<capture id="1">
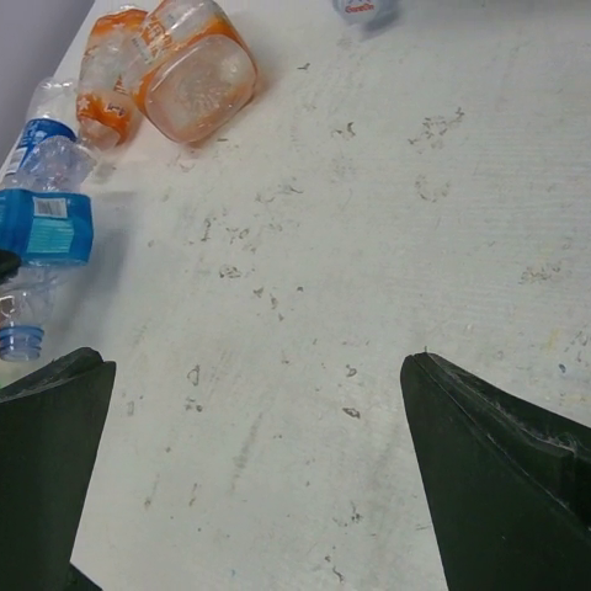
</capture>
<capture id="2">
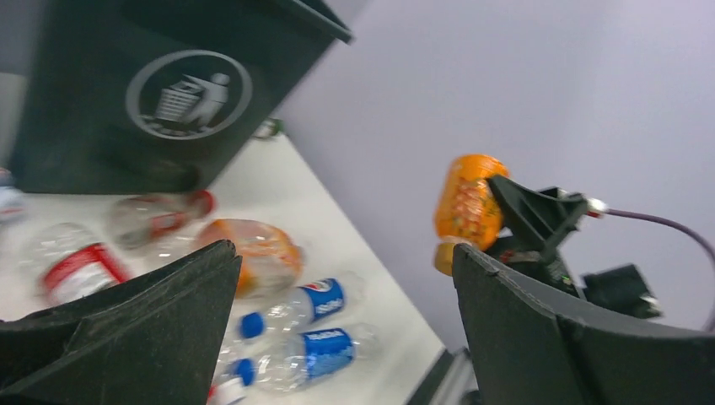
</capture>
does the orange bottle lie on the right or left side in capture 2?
right

